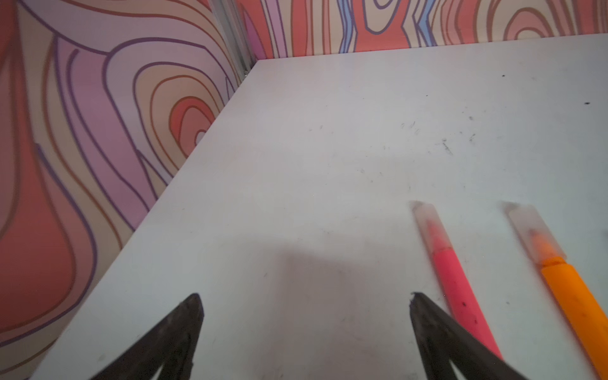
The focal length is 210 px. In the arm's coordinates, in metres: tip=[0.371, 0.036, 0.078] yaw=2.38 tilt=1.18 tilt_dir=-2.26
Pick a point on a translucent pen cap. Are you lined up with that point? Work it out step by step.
Translucent pen cap: pixel (427, 224)
Spot straight below the gripper: (321, 334)
Offset right in the image ~ 0.089 m
Offset up in the image ~ 0.064 m
Image right, in the arm's axes = (cos(yaw), sin(yaw)) = (cos(2.38), sin(2.38)) = (-0.724, 0.690)
Image up, in the arm's axes = (-sin(yaw), cos(yaw)) = (-0.690, -0.724)
Move = offset right * image right + offset up * image up = 0.089 * (-0.724, 0.690) + 0.064 * (-0.690, -0.724) = (-0.109, 0.015) m
Goal = tip + move = (0.371, 0.036) + (-0.109, 0.015) = (0.262, 0.051) m
Length of the move = sqrt((-0.109)**2 + 0.015**2) = 0.110 m
Lined up (within 0.02 m)? 0.110 >= 0.02, so no
